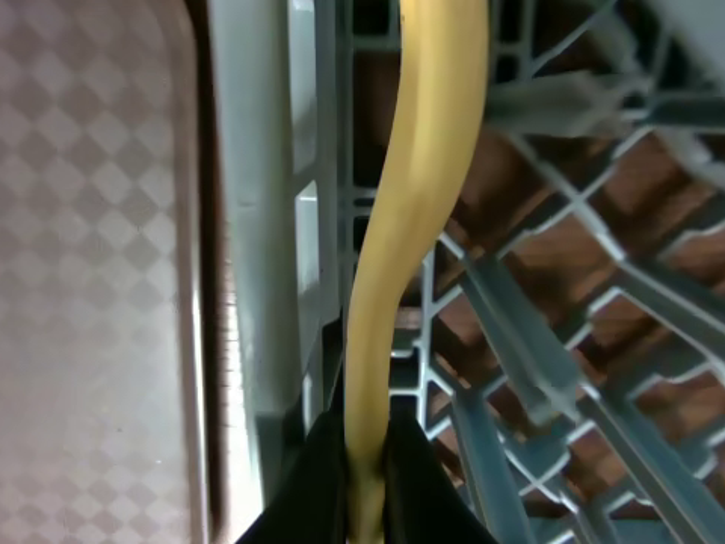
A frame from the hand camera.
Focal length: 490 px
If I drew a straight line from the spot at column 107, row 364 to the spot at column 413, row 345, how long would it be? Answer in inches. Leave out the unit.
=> 4.9
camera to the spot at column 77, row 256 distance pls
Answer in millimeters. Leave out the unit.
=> 182
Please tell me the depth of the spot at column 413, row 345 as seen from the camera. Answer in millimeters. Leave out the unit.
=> 183
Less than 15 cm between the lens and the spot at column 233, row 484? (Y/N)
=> N
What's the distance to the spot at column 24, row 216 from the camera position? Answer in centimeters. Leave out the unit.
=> 17.7
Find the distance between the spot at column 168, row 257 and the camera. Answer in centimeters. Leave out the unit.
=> 18.2
